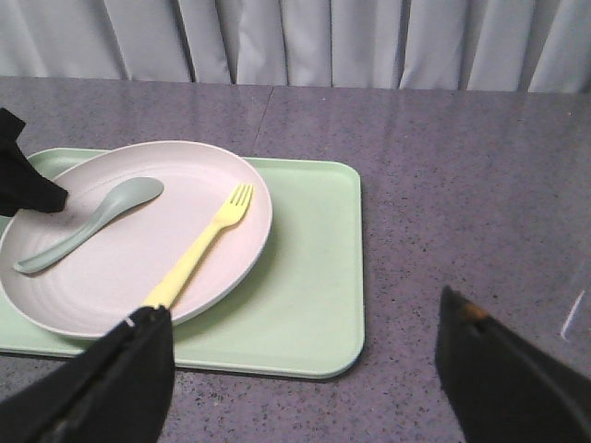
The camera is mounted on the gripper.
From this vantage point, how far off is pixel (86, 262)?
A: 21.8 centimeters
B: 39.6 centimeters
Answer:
B
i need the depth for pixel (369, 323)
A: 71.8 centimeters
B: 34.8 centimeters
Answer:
B
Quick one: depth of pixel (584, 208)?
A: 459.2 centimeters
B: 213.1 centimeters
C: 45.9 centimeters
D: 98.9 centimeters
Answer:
C
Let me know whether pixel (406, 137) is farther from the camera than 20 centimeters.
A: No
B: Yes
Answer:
B
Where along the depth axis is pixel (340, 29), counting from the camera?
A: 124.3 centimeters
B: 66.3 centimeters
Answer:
B
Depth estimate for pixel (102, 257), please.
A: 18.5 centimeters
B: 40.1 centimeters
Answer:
B
